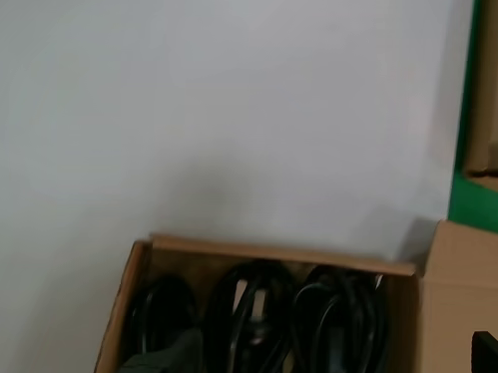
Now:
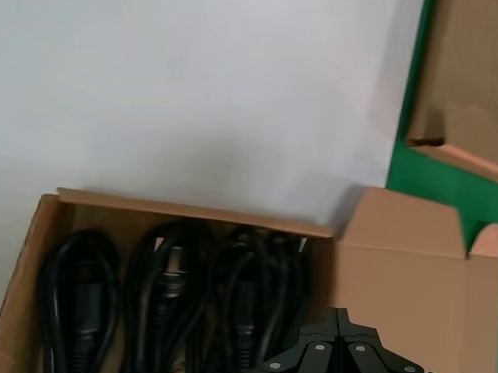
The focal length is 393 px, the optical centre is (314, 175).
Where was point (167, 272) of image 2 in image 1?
[252, 317]
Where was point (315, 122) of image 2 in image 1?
[378, 157]
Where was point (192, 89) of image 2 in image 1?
[260, 127]
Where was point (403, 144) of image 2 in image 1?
[461, 176]
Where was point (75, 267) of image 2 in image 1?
[159, 315]
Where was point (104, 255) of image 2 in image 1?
[187, 301]
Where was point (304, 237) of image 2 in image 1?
[381, 274]
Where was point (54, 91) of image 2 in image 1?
[130, 133]
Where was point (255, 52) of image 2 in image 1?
[319, 90]
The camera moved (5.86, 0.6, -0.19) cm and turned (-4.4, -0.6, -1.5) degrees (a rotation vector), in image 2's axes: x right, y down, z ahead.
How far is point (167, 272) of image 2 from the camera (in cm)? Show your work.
Match in image 1: (252, 317)
Lens distortion: small
With the camera's turn undone = (252, 317) rotated by (4.4, 0.6, 1.5) degrees = (254, 282)
Parallax in x = 254 - 167 = 87 px
Pixels from centre = 254 - 314 = -60 px
Depth = (focal length × move right - pixels from centre × move ahead) / parallax = (393 × 5.86 - (-60) × (-0.19)) / 87 = (2302.98 - 11.4) / 87 = 2291.58 / 87 = 26.3 cm
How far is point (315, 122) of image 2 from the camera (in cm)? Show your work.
Match in image 1: (378, 157)
Lens distortion: small
With the camera's turn undone = (378, 157) rotated by (4.4, 0.6, 1.5) degrees = (384, 128)
Parallax in x = 384 - 315 = 69 px
Pixels from centre = 384 - 314 = 70 px
Depth = (focal length × move right - pixels from centre × move ahead) / parallax = (393 × 5.86 - 70 × (-0.19)) / 69 = (2302.98 - (-13.3)) / 69 = 2316.28 / 69 = 33.6 cm
